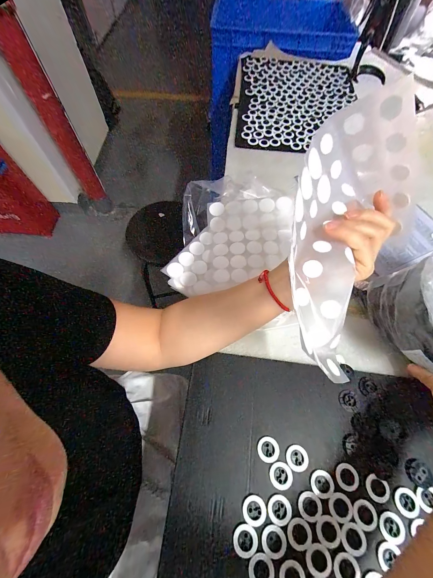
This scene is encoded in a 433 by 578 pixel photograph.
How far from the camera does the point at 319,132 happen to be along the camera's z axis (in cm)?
22.6

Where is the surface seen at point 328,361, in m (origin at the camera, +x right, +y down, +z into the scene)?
(0.117, 0.076, 0.233)

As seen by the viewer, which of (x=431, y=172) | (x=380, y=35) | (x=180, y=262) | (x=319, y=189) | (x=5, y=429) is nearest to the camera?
(x=319, y=189)

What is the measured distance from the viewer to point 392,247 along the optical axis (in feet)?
1.488

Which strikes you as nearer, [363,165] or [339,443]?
[363,165]

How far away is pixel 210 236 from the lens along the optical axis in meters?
0.439

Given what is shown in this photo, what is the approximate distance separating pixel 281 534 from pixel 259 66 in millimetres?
1108

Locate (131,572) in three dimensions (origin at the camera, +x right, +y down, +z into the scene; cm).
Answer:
(-15.2, 50.4, 39.5)

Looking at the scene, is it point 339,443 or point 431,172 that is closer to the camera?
point 339,443

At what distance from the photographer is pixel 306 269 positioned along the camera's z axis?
22.3cm

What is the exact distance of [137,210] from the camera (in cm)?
41.8

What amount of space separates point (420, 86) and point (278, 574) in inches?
43.83

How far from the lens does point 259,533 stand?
0.864 feet

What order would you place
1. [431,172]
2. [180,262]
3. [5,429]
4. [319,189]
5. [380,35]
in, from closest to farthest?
[319,189]
[5,429]
[180,262]
[431,172]
[380,35]

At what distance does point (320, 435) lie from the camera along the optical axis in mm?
306

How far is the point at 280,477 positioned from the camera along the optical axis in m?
0.286

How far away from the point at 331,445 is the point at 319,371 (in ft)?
0.310

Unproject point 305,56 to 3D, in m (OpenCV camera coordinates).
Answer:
(0.291, -0.765, 0.731)

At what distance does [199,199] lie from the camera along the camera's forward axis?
1.597 ft

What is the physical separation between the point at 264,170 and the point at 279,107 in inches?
8.20

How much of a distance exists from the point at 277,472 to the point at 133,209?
47.0 cm

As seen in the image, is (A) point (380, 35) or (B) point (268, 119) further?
(A) point (380, 35)

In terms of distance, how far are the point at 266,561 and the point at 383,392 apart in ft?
0.849
